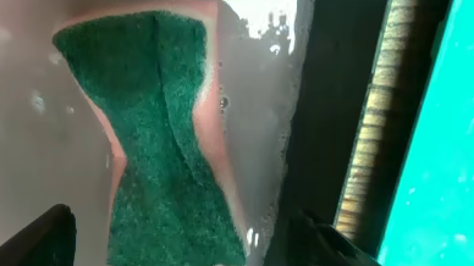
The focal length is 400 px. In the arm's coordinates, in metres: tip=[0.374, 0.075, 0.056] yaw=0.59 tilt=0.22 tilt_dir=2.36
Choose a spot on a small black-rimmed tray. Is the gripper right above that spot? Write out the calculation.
Small black-rimmed tray: at (357, 48)
Spot straight below the gripper: (180, 178)
Gap right in the picture ≈ 0.048 m
Gap up in the picture ≈ 0.040 m
Picture right, in the arm's axes = (cos(yaw), sin(yaw)) = (cos(0.59), sin(0.59)) = (0.831, 0.556)
Picture up, in the arm's axes = (-sin(yaw), cos(yaw)) = (-0.556, 0.831)
Move = gap right × picture right + gap up × picture up = 0.048 × (0.831, 0.556) + 0.040 × (-0.556, 0.831) = (0.018, 0.060) m
New position = tip + move = (0.374, 0.075) + (0.018, 0.060) = (0.392, 0.135) m
Distance to move = √(0.018² + 0.060²) = 0.063 m
Lined up (within 0.02 m)? 0.063 ≥ 0.02, so no
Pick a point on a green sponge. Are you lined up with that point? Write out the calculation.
Green sponge: at (154, 120)
Spot straight below the gripper: (180, 178)
Gap right in the picture ≈ -0.008 m
Gap up in the picture ≈ 0.019 m
Picture right, in the arm's axes = (cos(yaw), sin(yaw)) = (cos(0.59), sin(0.59)) = (0.831, 0.556)
Picture up, in the arm's axes = (-sin(yaw), cos(yaw)) = (-0.556, 0.831)
Move = gap right × picture right + gap up × picture up = -0.008 × (0.831, 0.556) + 0.019 × (-0.556, 0.831) = (-0.017, 0.011) m
New position = tip + move = (0.374, 0.075) + (-0.017, 0.011) = (0.357, 0.086) m
Distance to move = √((-0.017)² + 0.011²) = 0.02025 m
Lined up (within 0.02 m)? 0.02025 ≥ 0.02, so no
